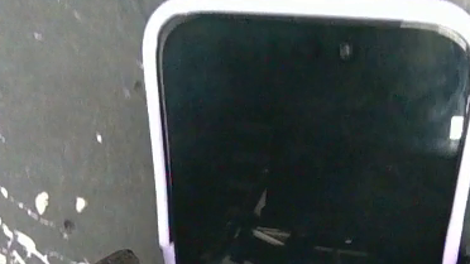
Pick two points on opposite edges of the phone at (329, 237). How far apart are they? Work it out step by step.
Real size ≈ 8.1 cm
Edge pixels: (158, 231), (458, 243)
Apparent size = √((458 − 158)² + (243 − 231)²) = 300 px
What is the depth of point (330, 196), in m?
0.13
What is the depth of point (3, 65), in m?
0.14
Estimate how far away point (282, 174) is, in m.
0.13
